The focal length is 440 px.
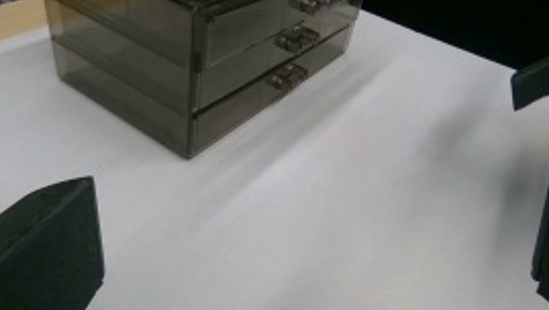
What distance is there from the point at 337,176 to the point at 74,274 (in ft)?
0.803

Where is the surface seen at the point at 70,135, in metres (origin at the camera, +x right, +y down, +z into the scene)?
(-0.135, -0.013, 0.295)

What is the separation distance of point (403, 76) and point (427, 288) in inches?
9.47

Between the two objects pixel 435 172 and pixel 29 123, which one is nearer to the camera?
pixel 29 123

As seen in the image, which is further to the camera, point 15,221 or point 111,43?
point 111,43

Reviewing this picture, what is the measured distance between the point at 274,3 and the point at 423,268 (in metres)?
0.189

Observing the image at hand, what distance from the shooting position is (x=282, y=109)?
0.358 meters

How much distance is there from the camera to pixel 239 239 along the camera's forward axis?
10.06 inches

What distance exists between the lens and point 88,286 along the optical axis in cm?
8.3

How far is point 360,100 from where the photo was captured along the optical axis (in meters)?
0.387

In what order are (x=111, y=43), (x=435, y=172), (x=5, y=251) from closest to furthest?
(x=5, y=251) → (x=111, y=43) → (x=435, y=172)

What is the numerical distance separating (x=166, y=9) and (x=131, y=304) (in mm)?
155

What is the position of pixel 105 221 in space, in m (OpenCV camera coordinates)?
(-0.095, 0.037, 0.249)

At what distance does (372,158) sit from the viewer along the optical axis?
33.1 cm

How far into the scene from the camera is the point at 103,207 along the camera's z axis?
25.6 centimetres

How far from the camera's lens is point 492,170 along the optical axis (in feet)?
1.134

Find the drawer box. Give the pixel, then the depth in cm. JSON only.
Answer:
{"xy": [203, 31], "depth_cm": 24.1}

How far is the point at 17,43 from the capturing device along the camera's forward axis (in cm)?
36.0
